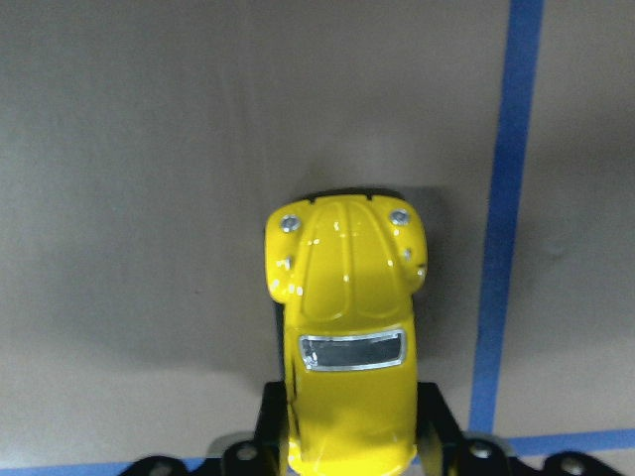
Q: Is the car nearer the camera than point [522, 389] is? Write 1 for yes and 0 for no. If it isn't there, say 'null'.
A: 1
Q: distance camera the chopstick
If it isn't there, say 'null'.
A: null
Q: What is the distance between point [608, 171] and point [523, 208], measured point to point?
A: ~30 millimetres
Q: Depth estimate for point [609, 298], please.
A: ~166 millimetres
